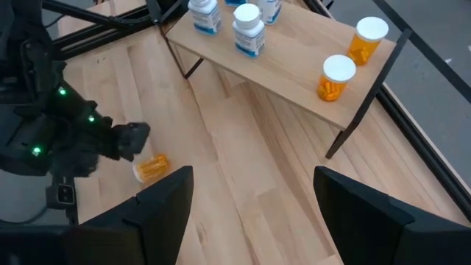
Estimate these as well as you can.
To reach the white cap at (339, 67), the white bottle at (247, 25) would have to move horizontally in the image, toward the right.
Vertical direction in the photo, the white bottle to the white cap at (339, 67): down.
